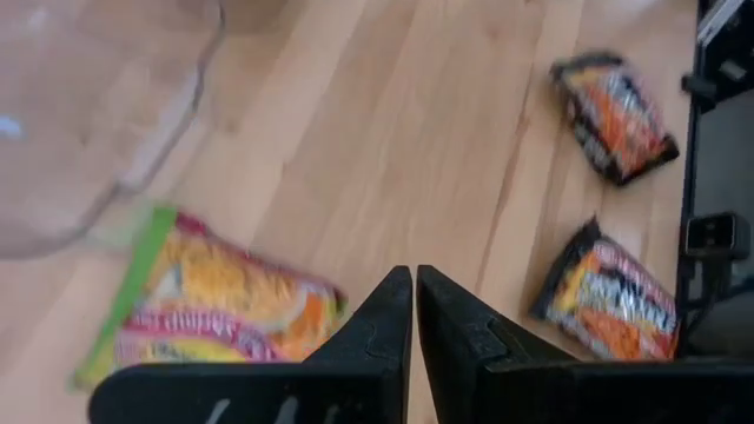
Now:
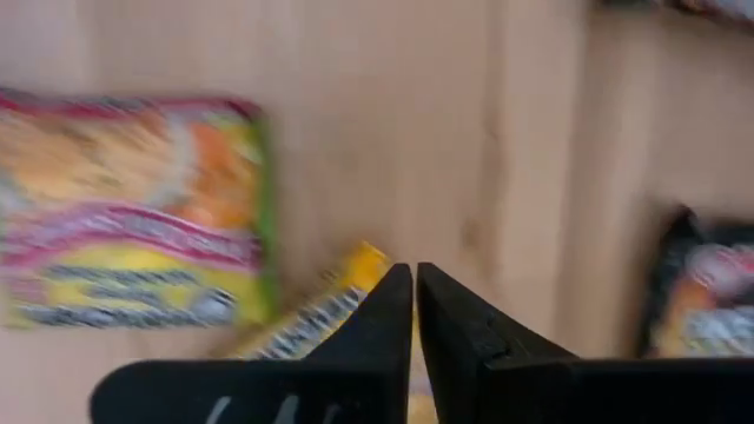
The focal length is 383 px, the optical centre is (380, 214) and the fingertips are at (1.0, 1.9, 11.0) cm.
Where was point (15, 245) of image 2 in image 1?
[148, 319]
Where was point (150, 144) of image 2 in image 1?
[282, 294]
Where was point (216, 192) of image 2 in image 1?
[303, 337]
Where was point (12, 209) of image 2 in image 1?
[167, 294]
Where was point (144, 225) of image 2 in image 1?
[249, 342]
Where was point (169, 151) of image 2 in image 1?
[290, 302]
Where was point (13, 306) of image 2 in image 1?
[108, 363]
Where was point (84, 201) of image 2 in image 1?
[219, 310]
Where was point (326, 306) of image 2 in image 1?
out of view
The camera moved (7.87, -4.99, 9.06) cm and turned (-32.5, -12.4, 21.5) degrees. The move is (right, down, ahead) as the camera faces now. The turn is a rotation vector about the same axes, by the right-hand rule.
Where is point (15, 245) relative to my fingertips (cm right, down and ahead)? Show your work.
Match in image 1: (148, 319)
Lens distortion: small
Without the rotation = (148, 319) rotated by (32.5, 12.4, -21.5) degrees = (264, 156)
Shift in x = 264 - 15 = 249 px
Pixels from centre = 264 - 380 = -116 px
Depth = (focal length × move right - pixels from centre × move ahead) / shift = (383 × 7.87 - (-116) × 9.06) / 249 = (3014.21 - (-1050.96)) / 249 = 4065.17 / 249 = 16.3 cm
Right of the camera ≈ -15.7 cm
Down from the camera ≈ 1.3 cm
From the fingertips = (right, down, depth) - fingertips = (-15.7, 1.3, 16.3) - (1.0, 1.9, 11.0) = (-16.7, -0.6, 5.3) cm
Between the fingers? no
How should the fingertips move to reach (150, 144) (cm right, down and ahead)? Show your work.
Match in image 1: (282, 294)
Lens distortion: small
Without the rotation = (282, 294) rotated by (32.5, 12.4, -21.5) degrees = (360, 90)
Shift in x = 360 - 150 = 210 px
Pixels from centre = 360 - 380 = -20 px
Depth = (focal length × move right - pixels from centre × move ahead) / shift = (383 × 7.87 - (-20) × 9.06) / 210 = (3014.21 - (-181.2)) / 210 = 3195.41 / 210 = 15.2 cm
Right of the camera = (x - centre x) × depth / focal length = (150 - 380) × 15.2 / 383 = -9.1 cm
Down from the camera = (y - centre y) × depth / focal length = (144 - 214) × 15.2 / 383 = -2.8 cm
From the fingertips = (right, down, depth) - fingertips = (-9.1, -2.8, 15.2) - (1.0, 1.9, 11.0) = (-10.1, -4.7, 4.2) cm
Between the fingers? no
